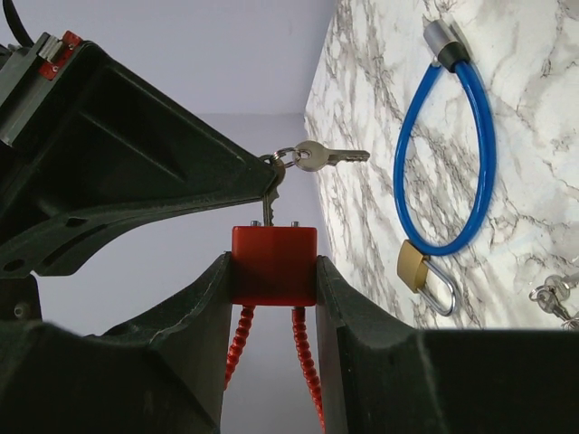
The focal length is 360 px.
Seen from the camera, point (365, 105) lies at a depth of 59.7 cm.
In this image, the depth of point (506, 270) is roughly 32.4 cm.
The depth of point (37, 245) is 14.3 cm.
